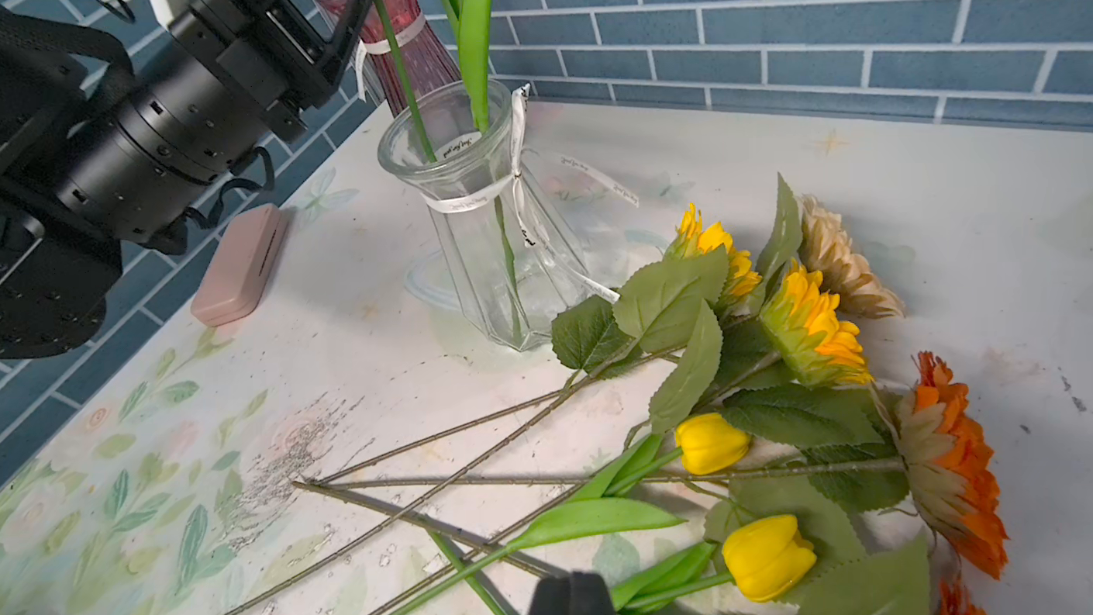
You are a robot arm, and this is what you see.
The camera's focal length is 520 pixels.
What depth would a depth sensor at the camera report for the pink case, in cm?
about 58.4 centimetres
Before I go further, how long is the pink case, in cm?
about 15.7 centimetres
